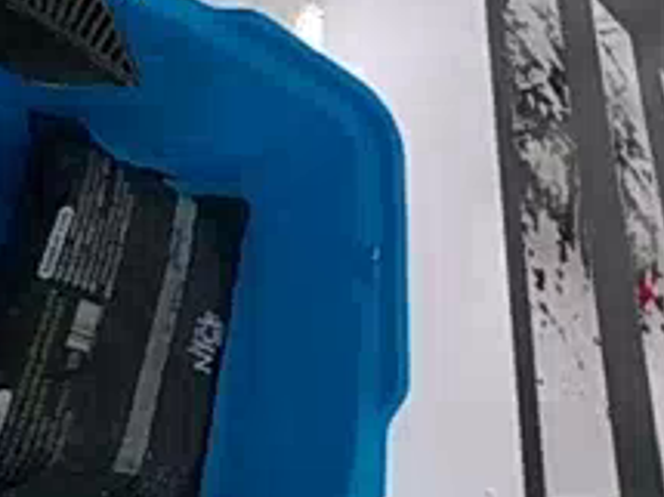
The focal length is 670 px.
- Is the distance from the camera to point x=288, y=464 greater than the distance to point x=560, y=464?
- No.
- Of the package @ x=106, y=319 and point x=526, y=331, which lies nearer to the camera? Answer in a sentence.
- Between point x=526, y=331 and the package @ x=106, y=319, the nearer to the camera turns out to be the package @ x=106, y=319.
- is point x=81, y=165 further away than 30 centimetres from cam
- No.
- Distance from camera to point x=174, y=60: does it exceed 15 centimetres?
- Yes.
- Please give distance of the package @ x=106, y=319 from point x=174, y=60. Tell me briefly.
- The package @ x=106, y=319 and point x=174, y=60 are 8.9 centimetres apart.
